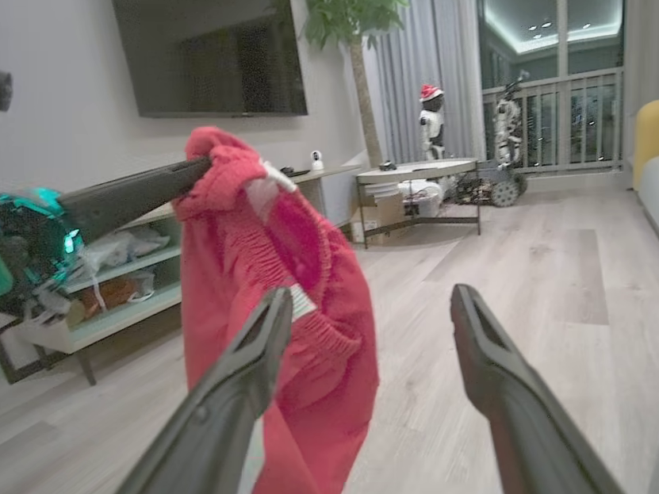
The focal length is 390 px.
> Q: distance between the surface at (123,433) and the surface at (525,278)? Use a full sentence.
The actual distance between the surface at (123,433) and the surface at (525,278) is close to 1.53 m.
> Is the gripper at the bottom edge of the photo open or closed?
The gripper is open, with a clear gap between its two fingers.
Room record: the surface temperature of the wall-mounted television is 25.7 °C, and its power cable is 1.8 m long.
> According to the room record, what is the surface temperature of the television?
25.7 °C
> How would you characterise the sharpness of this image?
The image is somewhat soft and grainy, with fine detail lost in places.
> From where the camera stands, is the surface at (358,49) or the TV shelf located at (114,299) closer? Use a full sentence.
Comparing how far the surface at (358,49) and the TV shelf located at (114,299) are from the camera, the nearer is the TV shelf located at (114,299).
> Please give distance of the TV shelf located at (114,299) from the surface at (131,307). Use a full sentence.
The surface at (131,307) lies at a distance from the TV shelf located at (114,299) of about 0.10 m.
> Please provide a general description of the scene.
The photo shows a living room with a pale wooden floor, a wall-mounted television and a low cabinet with open shelves. In the foreground, a dark robotic arm on the left holds up a red garment with pale trim. In the background there are a round-ended table, a plant, grey curtains and robots near a railed window, one of them wearing a red and white hat.
